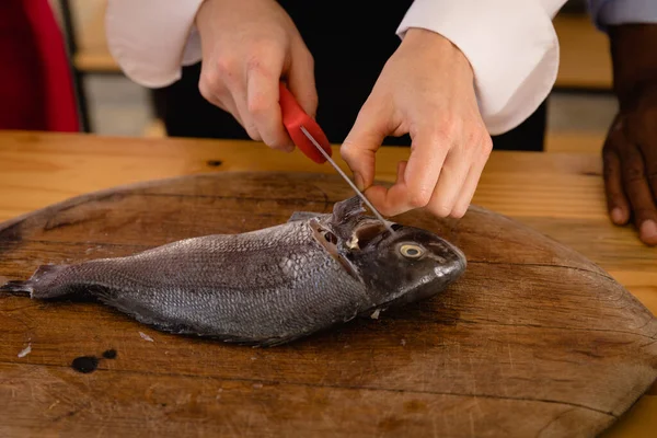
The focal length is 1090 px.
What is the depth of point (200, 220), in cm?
82.7
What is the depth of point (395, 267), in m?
0.712
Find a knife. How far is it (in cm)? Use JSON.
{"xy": [311, 141], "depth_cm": 73.4}
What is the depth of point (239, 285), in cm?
71.9
